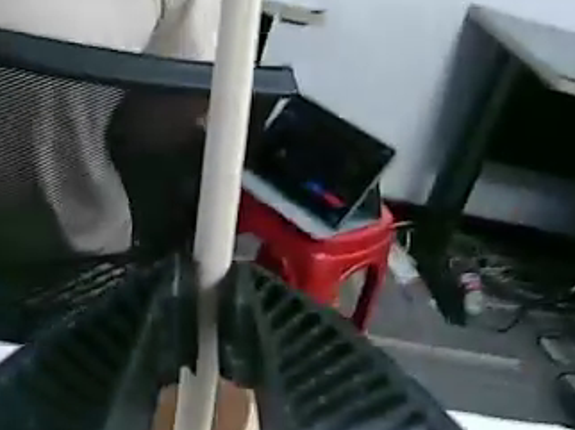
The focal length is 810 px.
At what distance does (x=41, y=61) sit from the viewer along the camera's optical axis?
59.1cm

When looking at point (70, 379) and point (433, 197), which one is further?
point (433, 197)

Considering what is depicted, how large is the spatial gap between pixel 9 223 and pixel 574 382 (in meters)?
1.535

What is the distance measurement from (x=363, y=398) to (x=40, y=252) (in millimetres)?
700

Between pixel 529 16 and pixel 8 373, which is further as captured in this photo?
pixel 529 16

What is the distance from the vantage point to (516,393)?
1841 millimetres

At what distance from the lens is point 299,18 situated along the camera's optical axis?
158.1 cm

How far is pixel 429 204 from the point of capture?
230.7cm

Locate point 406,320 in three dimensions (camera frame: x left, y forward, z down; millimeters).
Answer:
(-274, 1959, 243)

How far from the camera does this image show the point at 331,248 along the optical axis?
1422mm

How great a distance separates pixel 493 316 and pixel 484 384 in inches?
10.56

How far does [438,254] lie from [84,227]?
5.249 ft

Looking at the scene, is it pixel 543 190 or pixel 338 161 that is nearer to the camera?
pixel 338 161

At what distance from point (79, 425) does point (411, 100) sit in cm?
225.3

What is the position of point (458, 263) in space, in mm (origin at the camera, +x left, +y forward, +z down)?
(-451, 2234, 125)

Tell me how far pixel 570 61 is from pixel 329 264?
2.820 feet

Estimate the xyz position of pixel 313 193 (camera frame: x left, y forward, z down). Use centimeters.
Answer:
(-4.5, 143.5, -3.8)

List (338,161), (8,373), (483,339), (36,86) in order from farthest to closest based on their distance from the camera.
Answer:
(483,339)
(338,161)
(36,86)
(8,373)

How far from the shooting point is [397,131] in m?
2.329

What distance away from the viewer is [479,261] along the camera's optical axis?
2272 mm

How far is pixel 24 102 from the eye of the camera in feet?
2.129

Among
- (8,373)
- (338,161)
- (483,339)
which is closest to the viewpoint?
(8,373)

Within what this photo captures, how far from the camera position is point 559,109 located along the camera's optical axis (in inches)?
85.96
